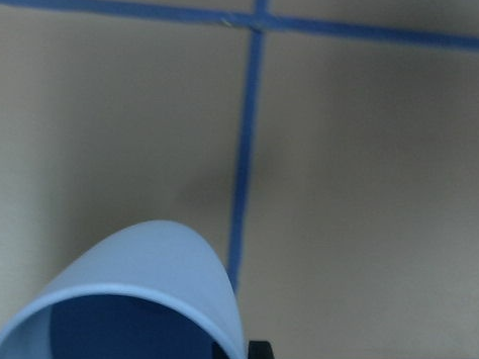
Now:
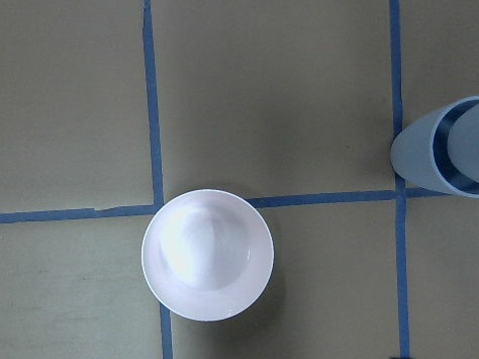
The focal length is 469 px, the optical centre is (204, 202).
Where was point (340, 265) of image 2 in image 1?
out of view
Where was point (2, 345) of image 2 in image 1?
out of view
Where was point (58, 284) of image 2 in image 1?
out of view
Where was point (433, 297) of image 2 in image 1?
out of view
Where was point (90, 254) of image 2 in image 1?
out of view
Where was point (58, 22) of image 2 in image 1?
out of view
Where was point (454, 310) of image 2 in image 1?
out of view
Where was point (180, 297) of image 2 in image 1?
out of view
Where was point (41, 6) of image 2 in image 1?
out of view
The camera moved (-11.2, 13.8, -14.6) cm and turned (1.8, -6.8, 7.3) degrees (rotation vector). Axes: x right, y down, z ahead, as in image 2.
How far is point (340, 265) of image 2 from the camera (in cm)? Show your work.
Match in image 1: out of view, so can't triangulate
Estimated depth ≈ 46.8 cm
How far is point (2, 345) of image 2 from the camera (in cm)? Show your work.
Match in image 1: out of view, so can't triangulate
Estimated depth ≈ 46.7 cm
